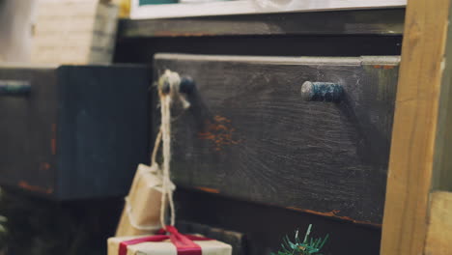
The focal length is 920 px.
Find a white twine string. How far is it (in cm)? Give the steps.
Position in the image: (166, 139)
Endpoints: (164, 226), (168, 70)
Size in pixels = √((168 - 164)² + (226 - 70)²) = 156 px
True size ≈ 21.8 cm
Depth = focal length × true size / size in pixels = 920 × 21.8 / 156 = 128.6 cm
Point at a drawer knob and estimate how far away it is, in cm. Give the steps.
Position in the image: (322, 91)
Endpoints: (301, 90), (342, 92)
Size in pixels = √((342 - 301)² + (92 - 90)²) = 41 px
True size ≈ 4.8 cm
Depth = focal length × true size / size in pixels = 920 × 4.8 / 41 = 107.7 cm
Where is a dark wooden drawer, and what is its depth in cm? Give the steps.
Position in the image: (286, 131)
Endpoints: (153, 114), (388, 149)
Size in pixels = √((388 - 153)² + (149 - 114)²) = 238 px
True size ≈ 30.2 cm
Depth = focal length × true size / size in pixels = 920 × 30.2 / 238 = 116.7 cm
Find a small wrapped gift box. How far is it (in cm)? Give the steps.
Position in the image: (142, 204)
Endpoints: (133, 235), (154, 164)
Size in pixels = √((154 - 133)² + (235 - 164)²) = 74 px
True size ≈ 10.0 cm
Depth = focal length × true size / size in pixels = 920 × 10.0 / 74 = 124.3 cm
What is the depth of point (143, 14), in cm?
141.4
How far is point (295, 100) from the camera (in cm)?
115.8
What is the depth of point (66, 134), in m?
1.339
